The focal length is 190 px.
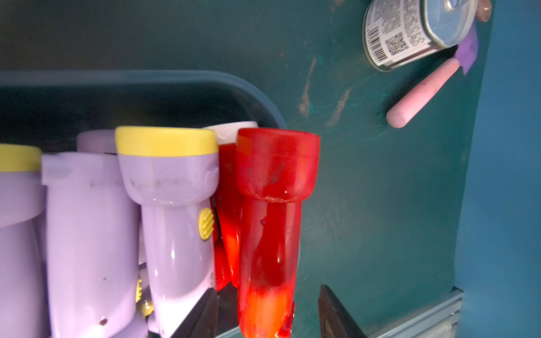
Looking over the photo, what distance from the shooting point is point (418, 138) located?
27.2 centimetres

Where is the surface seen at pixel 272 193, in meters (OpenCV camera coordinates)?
(0.003, 0.007, 0.094)

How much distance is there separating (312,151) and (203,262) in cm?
8.2

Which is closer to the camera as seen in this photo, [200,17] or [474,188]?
[200,17]

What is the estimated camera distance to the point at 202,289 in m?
0.108

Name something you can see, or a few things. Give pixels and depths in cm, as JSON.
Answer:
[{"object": "red flashlight", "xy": [269, 219], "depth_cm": 9.8}]

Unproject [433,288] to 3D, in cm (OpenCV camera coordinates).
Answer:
(31.9, 19.7, 36.0)

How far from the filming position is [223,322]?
14.7cm

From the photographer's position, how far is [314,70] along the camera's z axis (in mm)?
196

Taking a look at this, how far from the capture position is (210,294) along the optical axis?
86 mm

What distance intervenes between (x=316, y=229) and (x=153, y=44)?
231 millimetres

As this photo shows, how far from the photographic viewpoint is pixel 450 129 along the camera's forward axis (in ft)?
0.969

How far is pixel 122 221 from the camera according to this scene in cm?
10.0

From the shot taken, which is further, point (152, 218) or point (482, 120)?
point (482, 120)

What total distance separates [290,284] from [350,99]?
0.648 feet

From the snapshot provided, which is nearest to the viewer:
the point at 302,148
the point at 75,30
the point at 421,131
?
the point at 302,148

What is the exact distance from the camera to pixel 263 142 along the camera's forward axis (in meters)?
0.091

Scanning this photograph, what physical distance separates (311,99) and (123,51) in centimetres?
16.5
